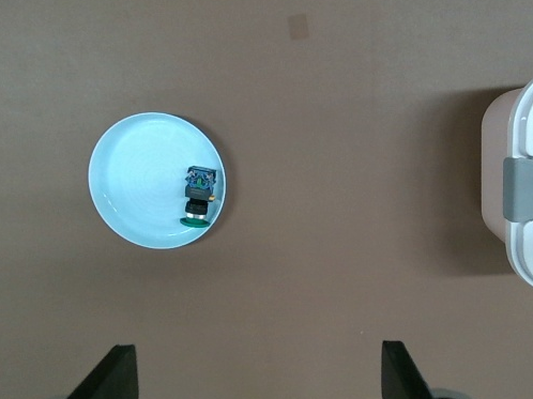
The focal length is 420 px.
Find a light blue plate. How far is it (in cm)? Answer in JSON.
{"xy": [140, 162], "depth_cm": 56.7}
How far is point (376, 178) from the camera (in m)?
0.56
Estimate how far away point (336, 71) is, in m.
0.54
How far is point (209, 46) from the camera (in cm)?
53.5
